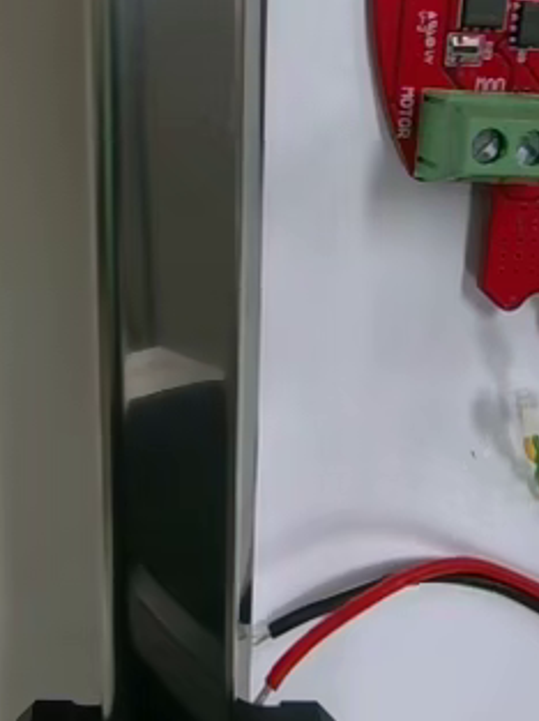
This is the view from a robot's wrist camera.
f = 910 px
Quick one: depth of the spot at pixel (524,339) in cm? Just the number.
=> 15.0
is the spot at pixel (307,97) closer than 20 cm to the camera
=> yes
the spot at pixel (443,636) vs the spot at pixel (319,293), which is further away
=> spot at pixel (443,636)
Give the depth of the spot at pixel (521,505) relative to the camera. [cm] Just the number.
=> 16.1
